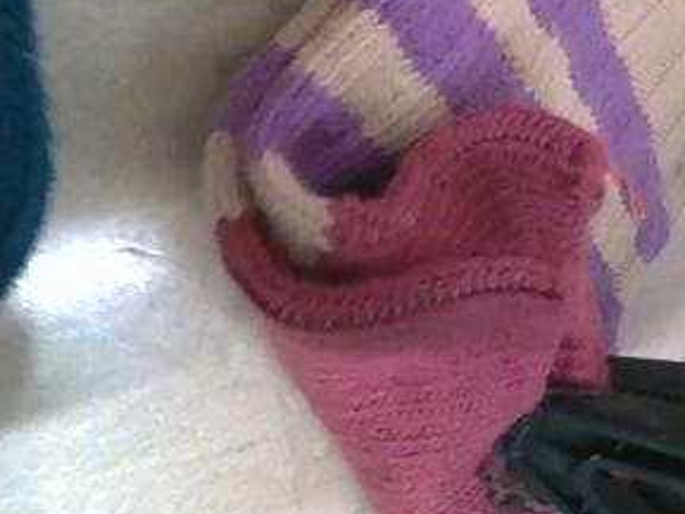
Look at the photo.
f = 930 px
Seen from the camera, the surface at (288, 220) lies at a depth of 10.1 cm.
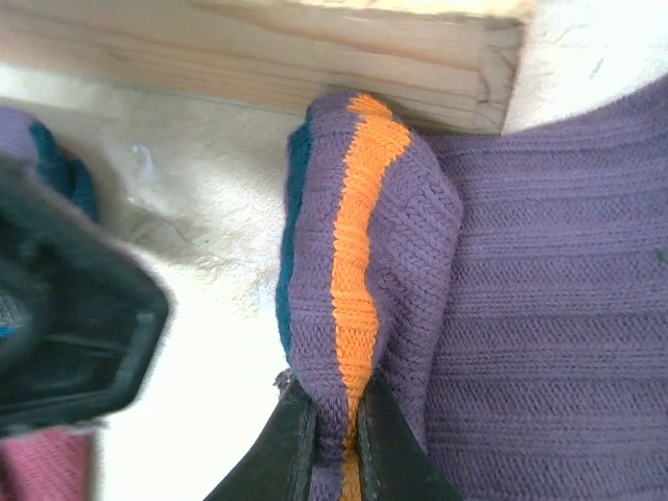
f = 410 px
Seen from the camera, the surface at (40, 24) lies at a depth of 12.0 cm.
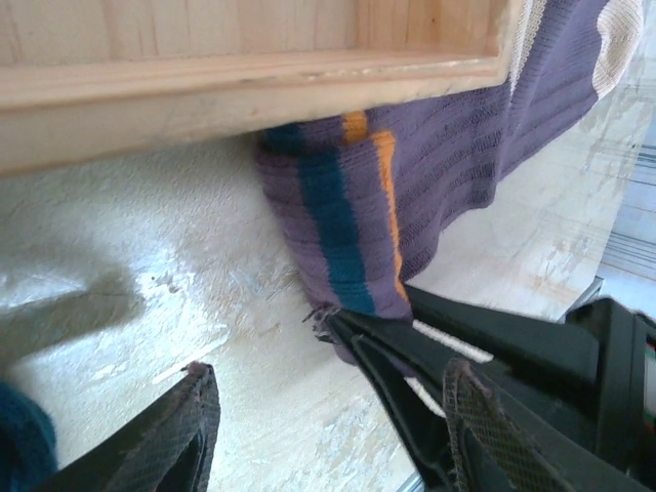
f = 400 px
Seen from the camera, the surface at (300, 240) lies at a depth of 11.3 cm.
